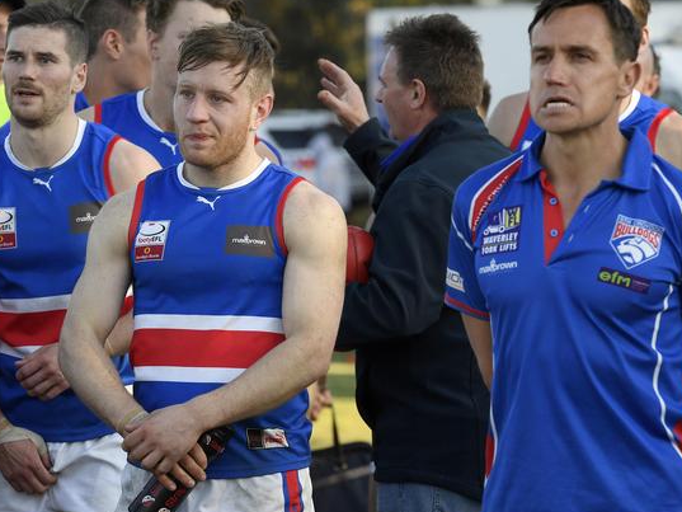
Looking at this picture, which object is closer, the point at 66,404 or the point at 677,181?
the point at 677,181

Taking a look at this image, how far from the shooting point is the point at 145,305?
9.66 m

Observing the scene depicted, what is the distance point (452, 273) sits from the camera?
9.51 meters

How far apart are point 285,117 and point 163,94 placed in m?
57.3

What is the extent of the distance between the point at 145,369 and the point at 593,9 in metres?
1.71

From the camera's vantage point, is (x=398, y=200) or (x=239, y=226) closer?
(x=239, y=226)

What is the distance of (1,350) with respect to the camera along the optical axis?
38.3 ft

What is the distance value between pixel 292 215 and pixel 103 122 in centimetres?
370

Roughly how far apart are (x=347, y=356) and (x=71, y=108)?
23.8 metres

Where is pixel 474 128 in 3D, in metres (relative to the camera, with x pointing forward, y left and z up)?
(11.92, -0.48, 0.46)

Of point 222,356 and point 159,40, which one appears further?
point 159,40

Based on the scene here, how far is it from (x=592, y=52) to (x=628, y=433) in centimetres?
110

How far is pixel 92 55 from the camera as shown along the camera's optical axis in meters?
15.6

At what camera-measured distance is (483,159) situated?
1168 centimetres

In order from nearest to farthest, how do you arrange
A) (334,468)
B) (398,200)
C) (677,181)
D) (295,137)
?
1. (677,181)
2. (398,200)
3. (334,468)
4. (295,137)

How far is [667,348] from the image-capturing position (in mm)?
8644

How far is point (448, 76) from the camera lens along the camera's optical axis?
1195 centimetres

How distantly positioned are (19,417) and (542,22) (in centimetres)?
323

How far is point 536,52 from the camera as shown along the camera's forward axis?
360 inches

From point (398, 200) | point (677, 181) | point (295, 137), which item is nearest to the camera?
point (677, 181)

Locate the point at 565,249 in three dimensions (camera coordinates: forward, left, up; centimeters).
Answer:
(858, -58, 2)

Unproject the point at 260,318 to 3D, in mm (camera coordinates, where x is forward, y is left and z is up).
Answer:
(9563, 231, -179)

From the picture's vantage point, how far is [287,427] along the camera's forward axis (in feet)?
32.1
